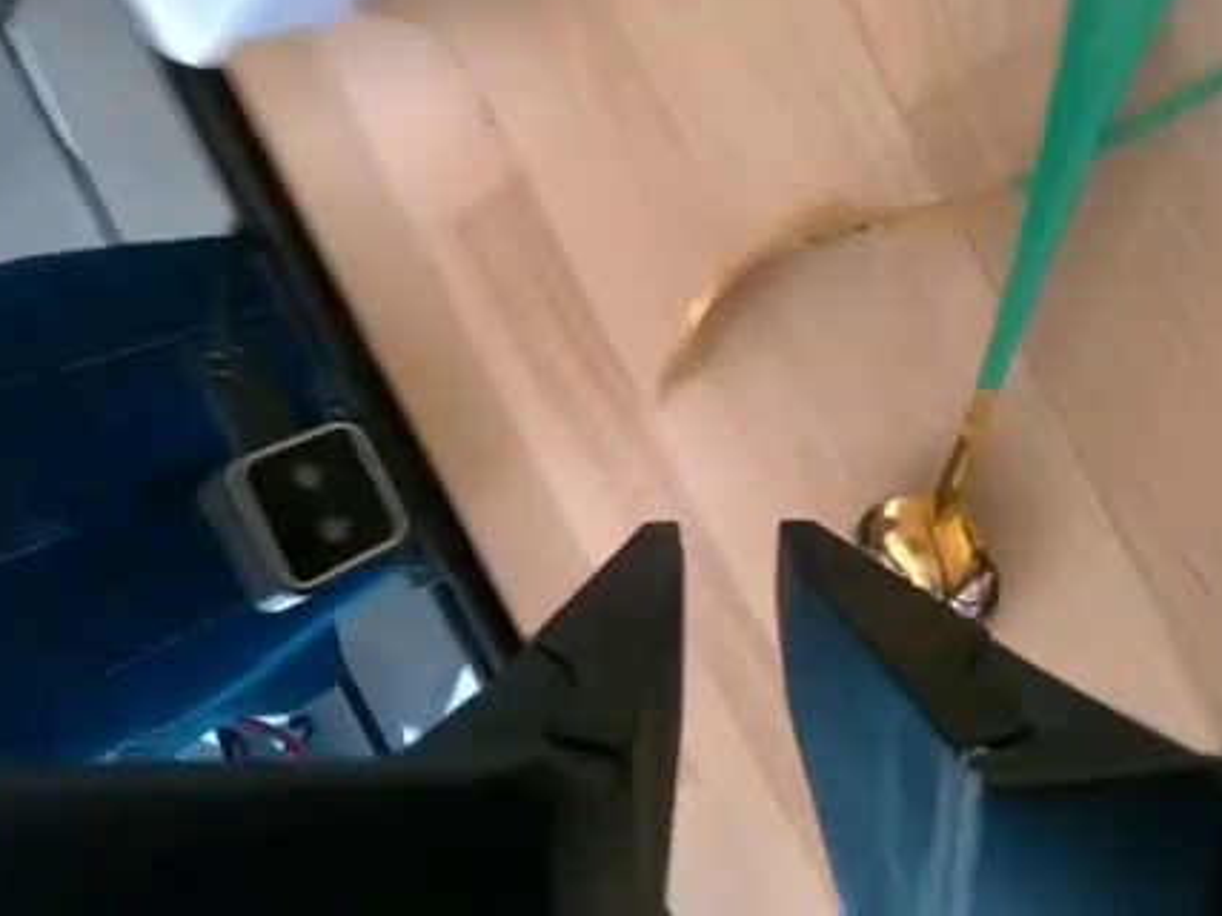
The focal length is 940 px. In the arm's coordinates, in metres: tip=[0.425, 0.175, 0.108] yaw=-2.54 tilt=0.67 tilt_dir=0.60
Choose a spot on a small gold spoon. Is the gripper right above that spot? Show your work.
Small gold spoon: at (997, 342)
Going straight down, the gripper lands at: (1022, 353)
Error right in the image ≈ -0.005 m
Error up in the image ≈ 0.001 m
Image right, in the arm's axes = (cos(yaw), sin(yaw)) = (cos(-2.54), sin(-2.54)) = (-0.824, -0.566)
Image up, in the arm's axes = (-sin(yaw), cos(yaw)) = (0.566, -0.824)
Move = error right × image right + error up × image up = -0.005 × (-0.824, -0.566) + 0.001 × (0.566, -0.824) = (0.005, 0.002) m
New position = tip + move = (0.425, 0.175) + (0.005, 0.002) = (0.430, 0.177) m
Distance to move = √(0.005² + 0.002²) = 0.005 m
Lined up (within 0.02 m)? 0.005 < 0.02, so yes
